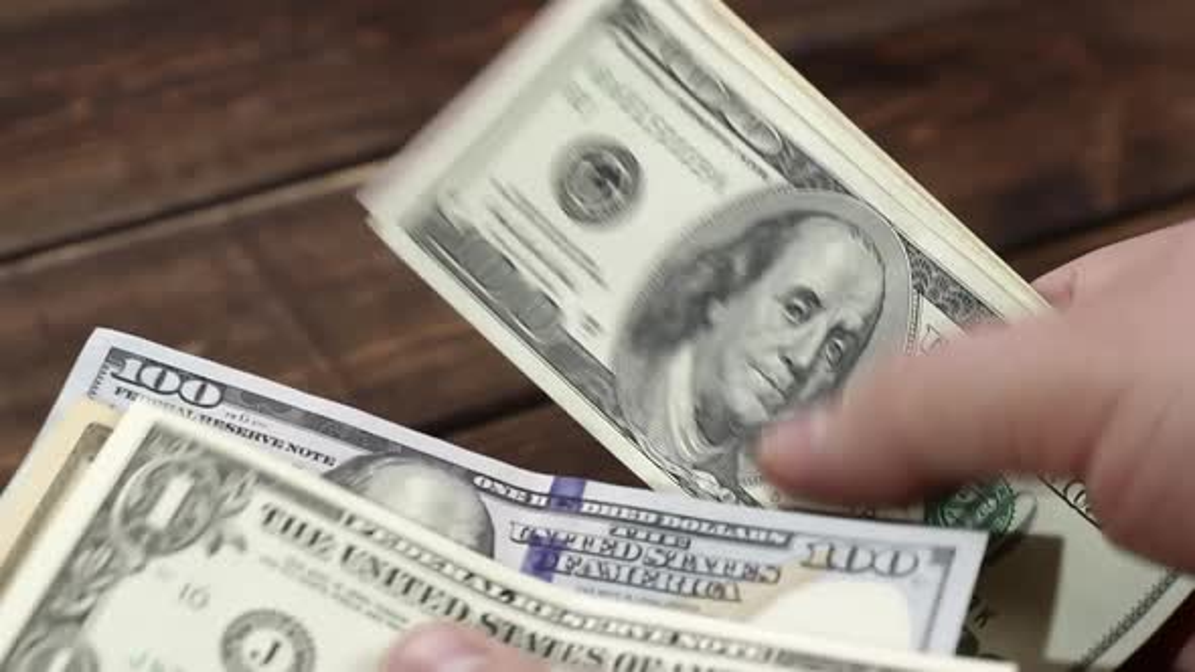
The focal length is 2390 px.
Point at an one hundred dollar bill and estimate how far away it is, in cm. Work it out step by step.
Location: (551, 509)
Endpoints: (65, 395), (965, 614)
Apparent size = √((965 - 65)² + (614 - 395)²) = 926 px
Actual size ≈ 15.0 cm
Distance from the camera = focal length · actual size / apparent size = 2390 · 15.0 / 926 = 38.7 cm
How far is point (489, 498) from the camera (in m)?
0.39
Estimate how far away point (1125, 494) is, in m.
0.35
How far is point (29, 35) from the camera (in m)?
0.45
